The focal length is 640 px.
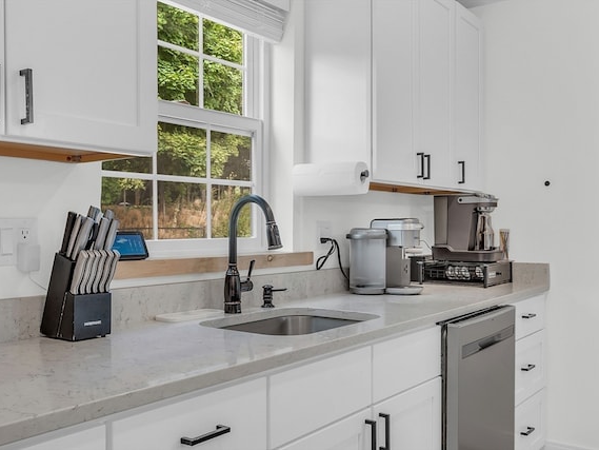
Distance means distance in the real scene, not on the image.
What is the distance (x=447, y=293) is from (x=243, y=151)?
42.2 inches

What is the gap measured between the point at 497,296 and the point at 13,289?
73.7 inches

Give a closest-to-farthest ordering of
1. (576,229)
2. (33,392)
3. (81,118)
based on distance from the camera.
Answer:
(33,392), (81,118), (576,229)

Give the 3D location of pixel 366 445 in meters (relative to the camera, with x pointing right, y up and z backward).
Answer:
(0.19, -0.62, -1.83)

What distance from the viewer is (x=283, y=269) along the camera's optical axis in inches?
101

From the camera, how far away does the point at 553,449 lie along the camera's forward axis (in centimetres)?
331

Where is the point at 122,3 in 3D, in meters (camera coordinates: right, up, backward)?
(-0.44, 0.55, -1.61)

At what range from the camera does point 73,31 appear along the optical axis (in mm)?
1498

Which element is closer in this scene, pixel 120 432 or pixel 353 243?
pixel 120 432

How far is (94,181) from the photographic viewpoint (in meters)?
1.87

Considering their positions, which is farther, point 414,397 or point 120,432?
point 414,397

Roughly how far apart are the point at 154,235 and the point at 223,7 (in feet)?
2.87

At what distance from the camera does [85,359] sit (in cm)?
141

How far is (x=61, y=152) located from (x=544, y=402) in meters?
2.75

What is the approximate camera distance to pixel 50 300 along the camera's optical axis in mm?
1670

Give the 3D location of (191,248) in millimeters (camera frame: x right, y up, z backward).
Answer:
(-398, -85, -2365)

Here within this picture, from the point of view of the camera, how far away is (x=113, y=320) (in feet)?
6.12

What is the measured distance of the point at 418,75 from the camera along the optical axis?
2.88m

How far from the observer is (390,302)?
97.0 inches

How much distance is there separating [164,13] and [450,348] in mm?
1563

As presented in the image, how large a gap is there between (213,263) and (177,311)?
232 millimetres

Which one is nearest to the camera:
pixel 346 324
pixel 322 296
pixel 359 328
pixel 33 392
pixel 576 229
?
pixel 33 392

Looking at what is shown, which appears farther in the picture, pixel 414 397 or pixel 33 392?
pixel 414 397
